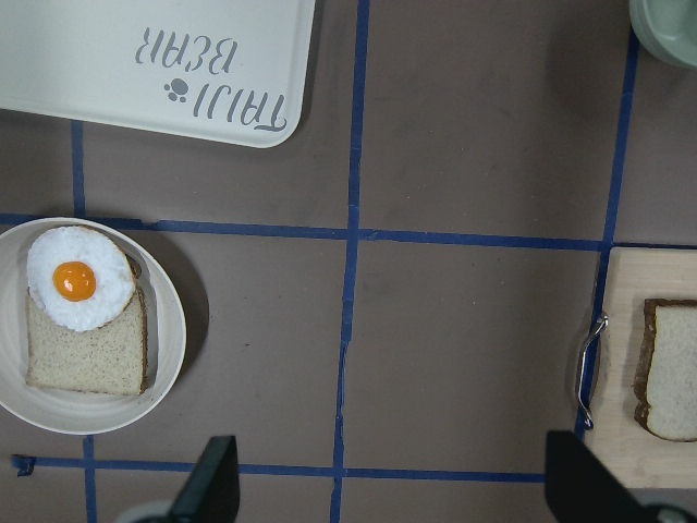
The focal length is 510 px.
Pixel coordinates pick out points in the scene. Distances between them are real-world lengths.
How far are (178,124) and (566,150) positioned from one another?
345 mm

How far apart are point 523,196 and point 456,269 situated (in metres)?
0.089

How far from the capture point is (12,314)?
0.466m

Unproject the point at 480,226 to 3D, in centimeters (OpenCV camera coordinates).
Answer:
(11.9, -3.3, 46.5)

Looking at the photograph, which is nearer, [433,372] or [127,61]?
[127,61]

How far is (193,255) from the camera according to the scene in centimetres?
46.4

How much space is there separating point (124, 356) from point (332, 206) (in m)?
0.233

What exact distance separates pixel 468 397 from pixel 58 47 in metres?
0.485

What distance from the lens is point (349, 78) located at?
0.439 meters

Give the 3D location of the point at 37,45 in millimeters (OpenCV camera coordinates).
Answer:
(-265, -183, 426)

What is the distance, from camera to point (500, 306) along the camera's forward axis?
479mm

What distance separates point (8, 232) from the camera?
1.404 feet

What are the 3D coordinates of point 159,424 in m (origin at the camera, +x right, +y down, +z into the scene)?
(-0.186, 0.159, 0.494)

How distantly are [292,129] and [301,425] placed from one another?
0.922 ft

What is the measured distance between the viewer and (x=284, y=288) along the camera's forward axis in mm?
471

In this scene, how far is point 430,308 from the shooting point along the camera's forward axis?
0.478m

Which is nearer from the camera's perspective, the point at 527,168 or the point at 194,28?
the point at 194,28

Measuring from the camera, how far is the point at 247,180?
45.3 cm

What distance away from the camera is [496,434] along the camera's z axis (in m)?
0.502

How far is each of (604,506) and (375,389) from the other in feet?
1.271
